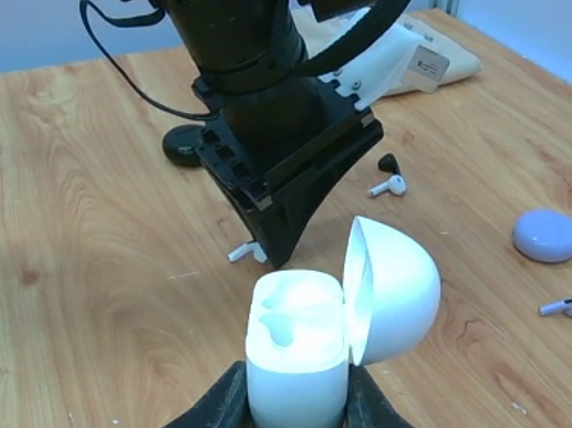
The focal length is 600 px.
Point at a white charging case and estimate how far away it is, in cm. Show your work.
Position in the image: (315, 326)
Edge pixels: (251, 411), (405, 235)
Size in pixels = √((405 − 251)² + (411 − 235)²) = 234 px
Actual size ≈ 4.7 cm
Distance from the camera = focal length × actual size / size in pixels = 600 × 4.7 / 234 = 12.1 cm
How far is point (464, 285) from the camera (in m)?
0.42
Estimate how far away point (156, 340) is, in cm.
37.3
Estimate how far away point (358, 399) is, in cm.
11.6
